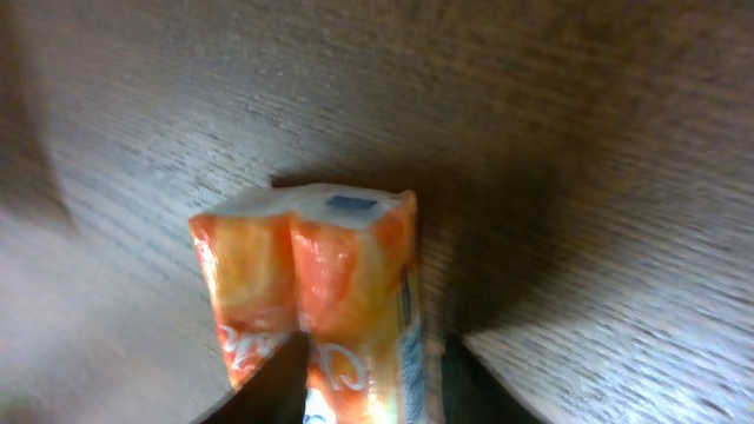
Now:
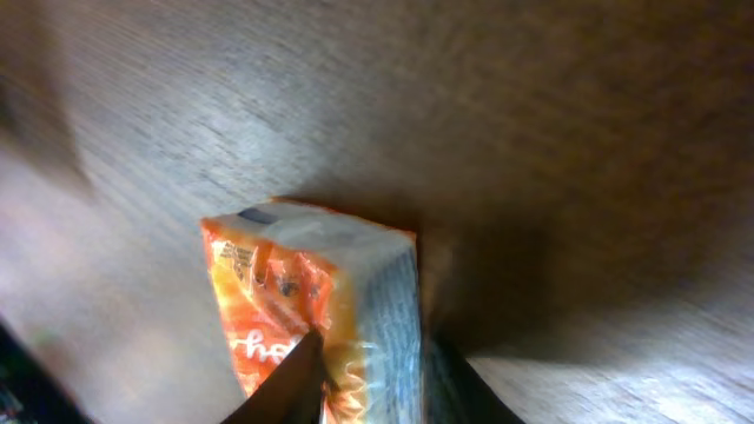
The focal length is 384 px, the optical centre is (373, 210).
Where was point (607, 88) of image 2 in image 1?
[588, 37]
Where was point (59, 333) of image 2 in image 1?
[28, 394]
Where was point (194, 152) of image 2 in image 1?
[189, 161]
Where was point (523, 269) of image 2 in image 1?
[530, 221]
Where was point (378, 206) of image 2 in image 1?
[383, 184]
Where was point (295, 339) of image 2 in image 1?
moved
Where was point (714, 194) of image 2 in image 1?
[694, 119]
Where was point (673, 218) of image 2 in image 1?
[662, 147]
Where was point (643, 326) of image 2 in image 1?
[649, 258]
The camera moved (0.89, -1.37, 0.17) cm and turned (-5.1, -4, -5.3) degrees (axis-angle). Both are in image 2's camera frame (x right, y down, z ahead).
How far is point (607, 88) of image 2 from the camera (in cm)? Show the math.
Same point in image 1: (588, 37)
Lens distortion: small
Corrected for the turn = (588, 37) rotated by (5.1, 4, 5.3) degrees = (654, 9)
Shift in y = 9 - 88 = -79 px
Pixels from centre = 9 - 210 = -201 px
Depth = (focal length × move down - pixels from centre × move ahead) / shift = (384 × (-1.37) - (-201) × 0.17) / (-79) = (-526.08 - (-34.17)) / (-79) = -491.91 / (-79) = 6.2 cm
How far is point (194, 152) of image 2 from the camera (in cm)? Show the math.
Same point in image 1: (189, 161)
Lens distortion: small
Corrected for the turn = (189, 161) rotated by (5.1, 4, 5.3) degrees = (225, 112)
Shift in y = 112 - 152 = -40 px
Pixels from centre = 112 - 210 = -98 px
Depth = (focal length × move down - pixels from centre × move ahead) / shift = (384 × (-1.37) - (-98) × 0.17) / (-40) = (-526.08 - (-16.66)) / (-40) = -509.42 / (-40) = 12.7 cm
